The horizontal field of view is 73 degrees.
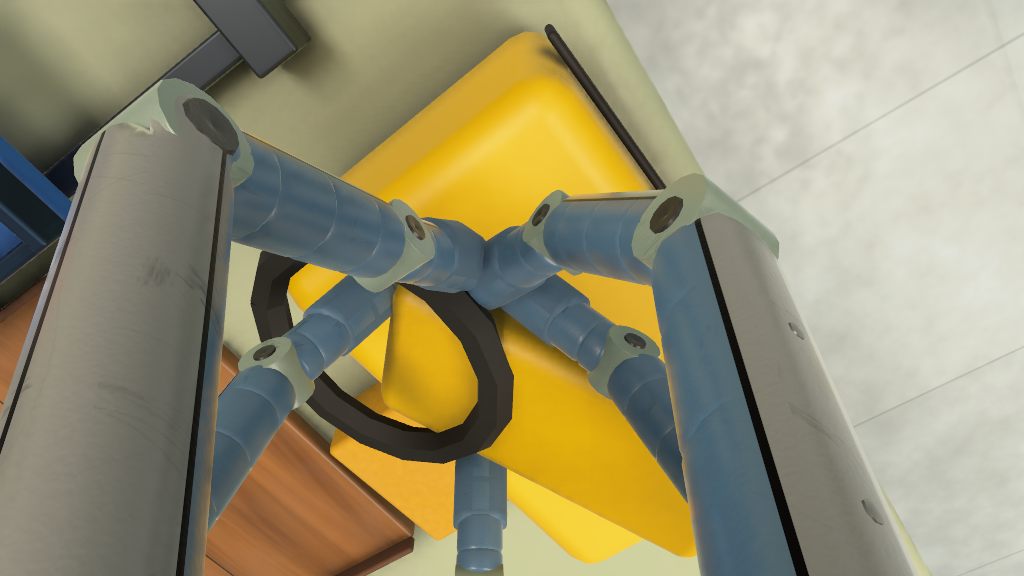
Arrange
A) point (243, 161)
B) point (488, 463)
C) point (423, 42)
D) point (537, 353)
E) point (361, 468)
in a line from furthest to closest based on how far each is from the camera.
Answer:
point (361, 468) → point (423, 42) → point (488, 463) → point (537, 353) → point (243, 161)

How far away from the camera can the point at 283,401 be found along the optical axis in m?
0.145

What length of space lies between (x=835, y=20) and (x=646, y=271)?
3.707ft

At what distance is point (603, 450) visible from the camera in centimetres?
17.0

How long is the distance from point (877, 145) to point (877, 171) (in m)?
0.046

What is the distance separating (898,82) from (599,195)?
1180mm

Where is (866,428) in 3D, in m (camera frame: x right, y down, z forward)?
(0.738, 0.292, 1.435)

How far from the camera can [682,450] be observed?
0.065m

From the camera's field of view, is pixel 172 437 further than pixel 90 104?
No

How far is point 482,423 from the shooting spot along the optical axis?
0.176m

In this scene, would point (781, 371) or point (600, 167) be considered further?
point (600, 167)

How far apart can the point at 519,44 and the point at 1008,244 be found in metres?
1.288

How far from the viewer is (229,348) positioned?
420 mm

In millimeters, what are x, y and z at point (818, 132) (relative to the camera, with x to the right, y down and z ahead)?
(500, -254, 1125)

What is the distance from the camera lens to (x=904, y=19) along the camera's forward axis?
1044 mm

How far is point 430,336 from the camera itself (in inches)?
6.76

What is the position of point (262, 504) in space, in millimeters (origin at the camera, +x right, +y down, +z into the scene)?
(-168, 146, 463)

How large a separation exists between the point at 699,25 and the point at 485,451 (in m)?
1.001

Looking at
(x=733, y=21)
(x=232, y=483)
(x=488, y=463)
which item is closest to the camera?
(x=232, y=483)

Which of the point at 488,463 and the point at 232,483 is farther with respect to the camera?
the point at 488,463

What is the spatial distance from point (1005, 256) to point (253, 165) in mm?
1485

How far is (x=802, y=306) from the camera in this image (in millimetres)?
1286

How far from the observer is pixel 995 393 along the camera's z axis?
1.399 m
